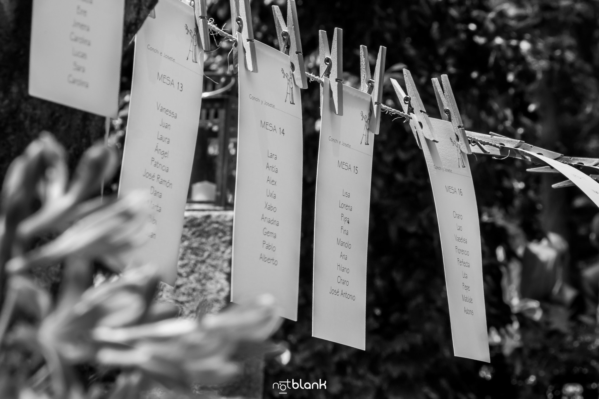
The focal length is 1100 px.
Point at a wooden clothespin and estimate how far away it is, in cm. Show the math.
Pixel: (373, 84)
Opposite edges: (365, 45), (375, 134)
Size in the image = √((375 − 365)² + (134 − 45)²) = 90 px
Physical size ≈ 7.6 cm
Distance = focal length × physical size / size in the image = 1100 × 7.6 / 90 = 92.9 cm
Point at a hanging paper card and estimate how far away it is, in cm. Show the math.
Pixel: (269, 183)
Opposite edges: (269, 46), (281, 314)
Size in the image = √((281 − 269)² + (314 − 46)²) = 268 px
Physical size ≈ 19.9 cm
Distance = focal length × physical size / size in the image = 1100 × 19.9 / 268 = 81.7 cm
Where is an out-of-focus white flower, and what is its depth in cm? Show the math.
Pixel: (93, 235)
Opposite edges: (7, 269), (148, 212)
Size in the image = √((148 − 7)² + (269 − 212)²) = 152 px
Physical size ≈ 6.6 cm
Distance = focal length × physical size / size in the image = 1100 × 6.6 / 152 = 47.8 cm
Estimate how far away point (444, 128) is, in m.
0.995
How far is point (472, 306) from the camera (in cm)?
95.6
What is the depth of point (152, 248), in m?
0.743
